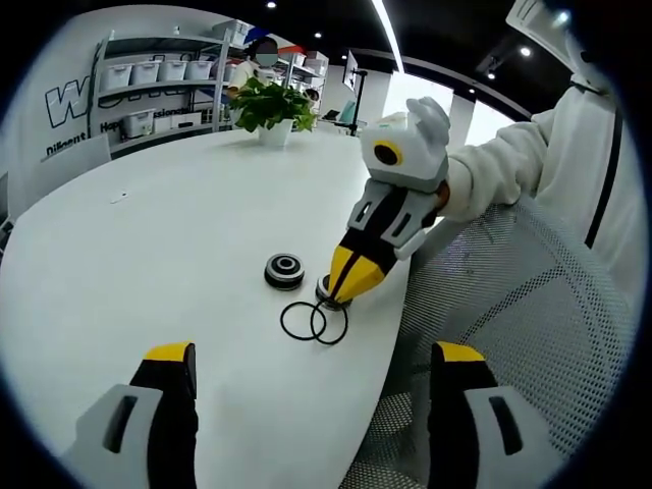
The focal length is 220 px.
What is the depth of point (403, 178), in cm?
18.1
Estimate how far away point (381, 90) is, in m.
4.172
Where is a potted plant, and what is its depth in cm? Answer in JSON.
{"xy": [266, 102], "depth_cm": 68.3}
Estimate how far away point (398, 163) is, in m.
0.166
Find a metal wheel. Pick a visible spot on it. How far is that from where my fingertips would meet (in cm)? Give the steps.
Where the fingertips would meet: at (327, 349), depth ≈ 11.6 cm
Metal wheel: at (283, 269), depth ≈ 22.5 cm
Forward = object depth - fingertip depth = 22.5 - 11.6 = 10.9 cm
Right of the fingertips ≈ -4.3 cm
Down from the fingertips ≈ -3.6 cm
Straight-line distance = sqrt(forward^2 + right^2 + down^2) = sqrt(10.9^2 + (-4.3)^2 + (-3.6)^2) = 12.3 cm
